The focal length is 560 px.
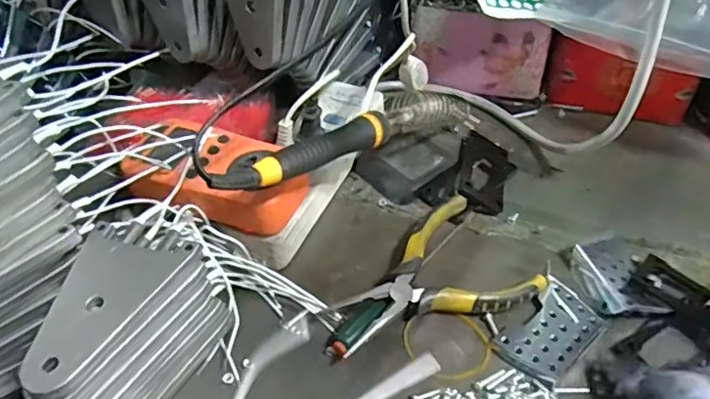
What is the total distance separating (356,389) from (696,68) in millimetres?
344

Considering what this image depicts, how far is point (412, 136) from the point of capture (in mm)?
494

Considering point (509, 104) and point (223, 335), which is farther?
point (509, 104)

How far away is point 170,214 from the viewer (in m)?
0.369

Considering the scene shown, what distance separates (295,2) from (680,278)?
0.353 m

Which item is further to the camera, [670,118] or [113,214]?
[670,118]

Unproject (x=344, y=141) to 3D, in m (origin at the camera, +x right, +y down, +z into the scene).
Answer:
(-0.007, -0.038, 0.367)

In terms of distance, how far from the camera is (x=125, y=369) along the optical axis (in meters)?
0.300

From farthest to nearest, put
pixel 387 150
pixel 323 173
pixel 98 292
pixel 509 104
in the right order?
1. pixel 509 104
2. pixel 387 150
3. pixel 323 173
4. pixel 98 292

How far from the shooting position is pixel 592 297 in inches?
15.35

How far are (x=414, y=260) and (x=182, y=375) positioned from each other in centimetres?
16.7

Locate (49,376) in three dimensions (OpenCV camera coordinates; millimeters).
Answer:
(-149, 86, 273)

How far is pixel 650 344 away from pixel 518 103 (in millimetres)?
273

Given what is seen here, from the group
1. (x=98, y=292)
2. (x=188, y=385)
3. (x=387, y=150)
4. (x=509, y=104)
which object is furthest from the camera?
(x=509, y=104)

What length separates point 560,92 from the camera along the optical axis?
54.4 centimetres

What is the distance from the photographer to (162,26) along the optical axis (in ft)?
1.543

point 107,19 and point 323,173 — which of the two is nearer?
point 323,173

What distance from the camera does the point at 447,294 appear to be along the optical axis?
0.371m

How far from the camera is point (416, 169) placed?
18.64 inches

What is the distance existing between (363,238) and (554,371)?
167 mm

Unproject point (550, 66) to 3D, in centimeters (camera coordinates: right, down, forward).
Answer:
(19.0, -13.0, 54.2)

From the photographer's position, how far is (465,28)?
52.3 centimetres

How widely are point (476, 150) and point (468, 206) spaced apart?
5.9cm
